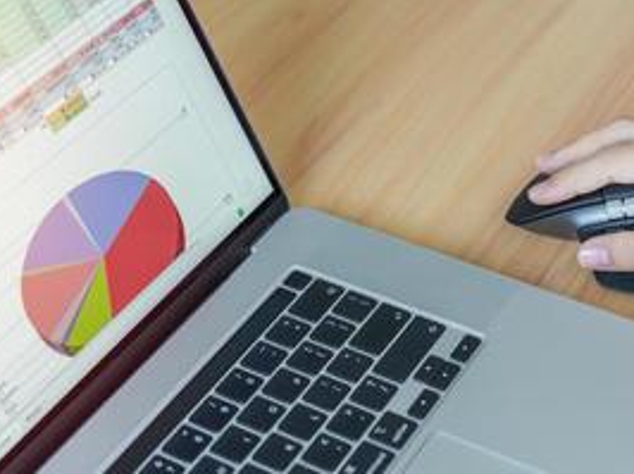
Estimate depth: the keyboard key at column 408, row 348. ~95.5 cm
